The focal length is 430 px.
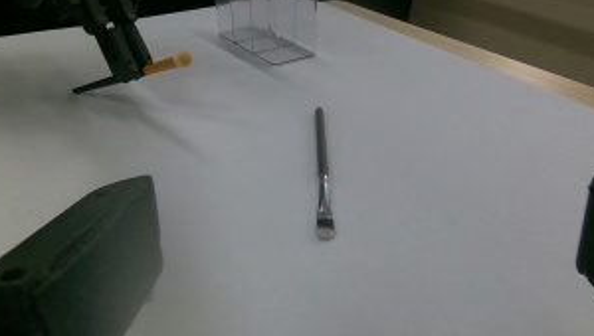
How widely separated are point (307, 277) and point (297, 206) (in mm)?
58

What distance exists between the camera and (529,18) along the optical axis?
1.366 meters

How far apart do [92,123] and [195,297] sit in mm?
210

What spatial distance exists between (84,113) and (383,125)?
25.1cm

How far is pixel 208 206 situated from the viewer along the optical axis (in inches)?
10.77

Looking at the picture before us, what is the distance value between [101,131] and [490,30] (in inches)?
58.40

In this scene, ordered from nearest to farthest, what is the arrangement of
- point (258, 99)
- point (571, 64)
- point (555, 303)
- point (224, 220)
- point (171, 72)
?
point (555, 303)
point (224, 220)
point (258, 99)
point (171, 72)
point (571, 64)

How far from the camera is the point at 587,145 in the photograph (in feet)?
1.066

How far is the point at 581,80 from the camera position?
1.331 metres

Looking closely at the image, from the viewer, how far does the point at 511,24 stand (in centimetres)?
141.5

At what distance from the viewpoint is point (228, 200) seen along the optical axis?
0.278 metres

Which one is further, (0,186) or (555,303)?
(0,186)

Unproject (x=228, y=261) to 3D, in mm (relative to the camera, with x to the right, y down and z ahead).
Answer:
(-36, 51, 237)

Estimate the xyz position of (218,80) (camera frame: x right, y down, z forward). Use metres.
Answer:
(-0.076, -0.087, 0.431)

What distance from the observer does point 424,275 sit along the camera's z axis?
0.733 feet

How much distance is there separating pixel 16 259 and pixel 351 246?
0.197 m

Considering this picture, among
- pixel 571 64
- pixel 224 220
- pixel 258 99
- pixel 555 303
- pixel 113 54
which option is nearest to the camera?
pixel 555 303

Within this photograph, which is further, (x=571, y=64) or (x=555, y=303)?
(x=571, y=64)

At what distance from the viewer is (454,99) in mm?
391

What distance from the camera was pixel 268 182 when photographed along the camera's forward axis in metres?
0.293

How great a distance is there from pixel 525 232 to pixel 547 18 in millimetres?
1378

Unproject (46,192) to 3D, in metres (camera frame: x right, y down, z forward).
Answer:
(-0.161, 0.016, 0.289)

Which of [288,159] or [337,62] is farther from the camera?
[337,62]
